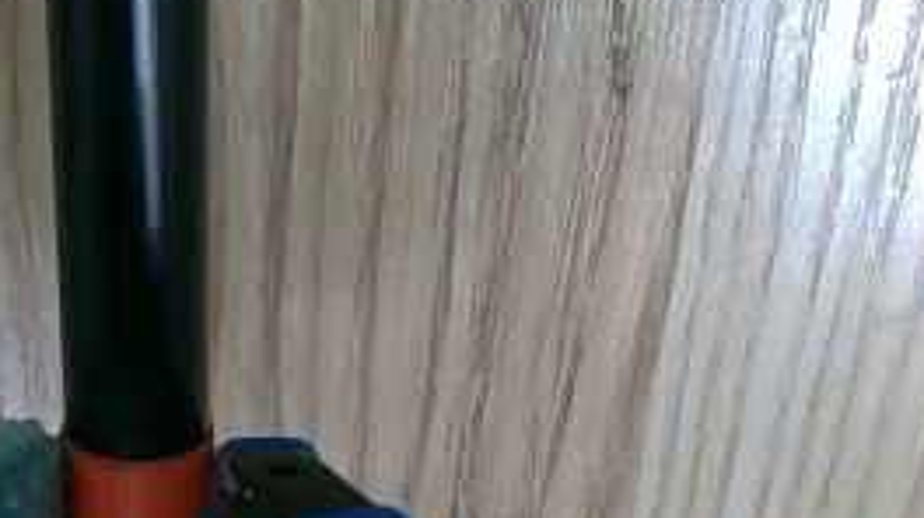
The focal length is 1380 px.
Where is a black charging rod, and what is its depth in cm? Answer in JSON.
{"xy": [120, 33], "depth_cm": 9.2}
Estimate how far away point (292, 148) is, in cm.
12.1
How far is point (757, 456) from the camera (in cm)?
13.8
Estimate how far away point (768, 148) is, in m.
0.121
